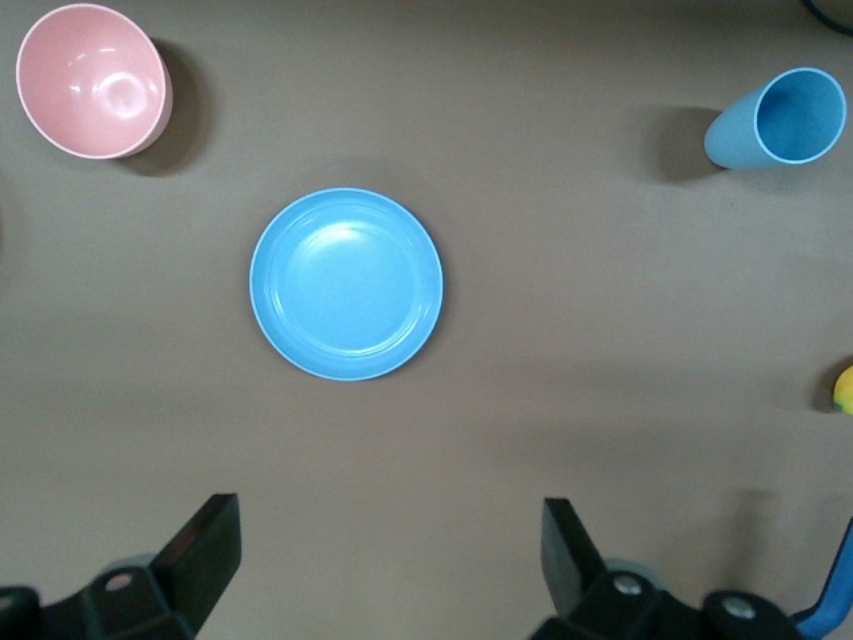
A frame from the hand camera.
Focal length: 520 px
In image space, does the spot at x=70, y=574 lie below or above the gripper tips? Below
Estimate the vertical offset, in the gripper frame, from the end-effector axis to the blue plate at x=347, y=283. Up 5.6cm
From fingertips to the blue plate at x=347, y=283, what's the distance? Approx. 40.1cm
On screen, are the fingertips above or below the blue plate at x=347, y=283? Below
